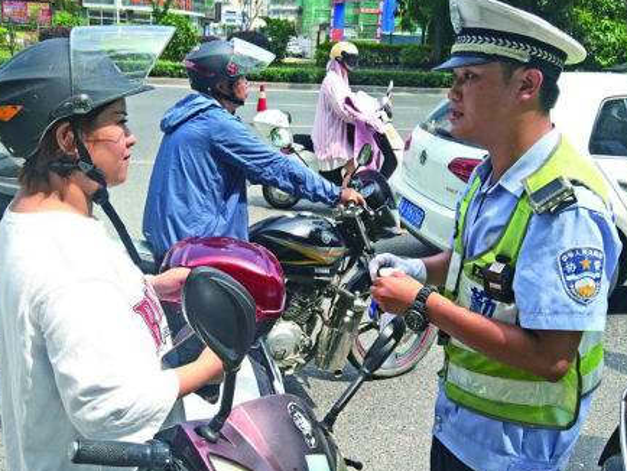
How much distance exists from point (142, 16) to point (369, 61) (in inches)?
1357

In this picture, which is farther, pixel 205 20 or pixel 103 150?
pixel 205 20

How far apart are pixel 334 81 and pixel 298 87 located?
45.8 feet

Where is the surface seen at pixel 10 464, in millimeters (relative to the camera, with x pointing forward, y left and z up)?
(1481, 671, -508)

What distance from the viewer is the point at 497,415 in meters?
1.67

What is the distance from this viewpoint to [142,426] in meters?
1.26

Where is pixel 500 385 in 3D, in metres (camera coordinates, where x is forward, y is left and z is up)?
(1.65, -0.44, -0.36)

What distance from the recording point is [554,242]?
59.1 inches

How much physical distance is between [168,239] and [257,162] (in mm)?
553

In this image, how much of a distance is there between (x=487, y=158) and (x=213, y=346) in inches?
41.7

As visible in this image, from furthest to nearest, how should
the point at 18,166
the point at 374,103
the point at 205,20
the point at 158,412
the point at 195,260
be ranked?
the point at 205,20 → the point at 374,103 → the point at 18,166 → the point at 195,260 → the point at 158,412

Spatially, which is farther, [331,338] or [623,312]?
[623,312]

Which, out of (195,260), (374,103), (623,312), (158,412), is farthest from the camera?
(374,103)

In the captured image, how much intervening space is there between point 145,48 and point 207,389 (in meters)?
0.91

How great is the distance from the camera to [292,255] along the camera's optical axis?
3494mm

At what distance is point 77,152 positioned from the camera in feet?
4.77

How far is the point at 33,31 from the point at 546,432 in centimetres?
3617

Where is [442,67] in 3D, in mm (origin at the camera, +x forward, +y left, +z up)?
(1787, -327, 427)

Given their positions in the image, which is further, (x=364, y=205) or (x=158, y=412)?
(x=364, y=205)

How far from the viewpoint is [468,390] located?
172cm

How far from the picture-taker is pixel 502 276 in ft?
5.17

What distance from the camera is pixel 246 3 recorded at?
72270 mm

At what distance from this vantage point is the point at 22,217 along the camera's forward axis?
1.36 meters
